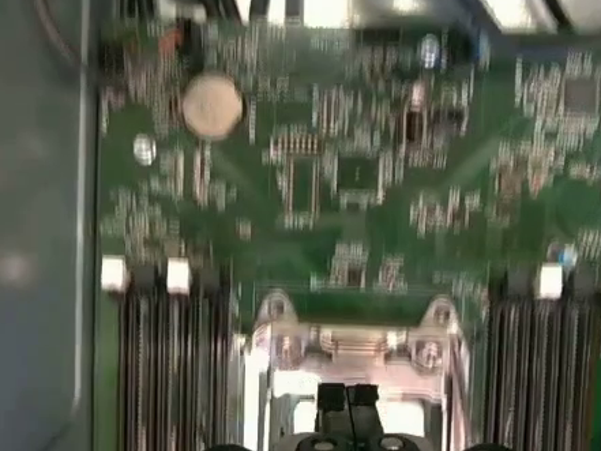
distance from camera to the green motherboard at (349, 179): 18.2 cm
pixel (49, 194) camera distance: 16.1 cm
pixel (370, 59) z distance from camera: 17.8 cm
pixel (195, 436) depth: 18.9 cm
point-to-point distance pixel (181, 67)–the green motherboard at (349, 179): 6.8 cm
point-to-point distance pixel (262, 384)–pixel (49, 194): 9.1 cm
